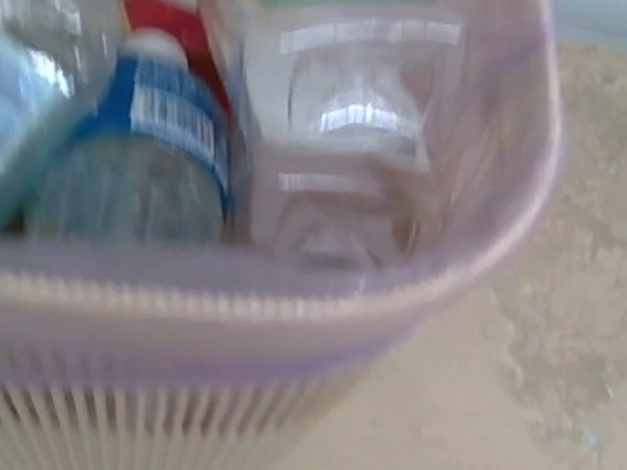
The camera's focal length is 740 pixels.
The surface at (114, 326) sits fourteen centimetres from the camera.
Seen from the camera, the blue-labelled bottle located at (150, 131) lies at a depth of twenty-four centimetres.
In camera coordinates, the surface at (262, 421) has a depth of twenty-two centimetres.
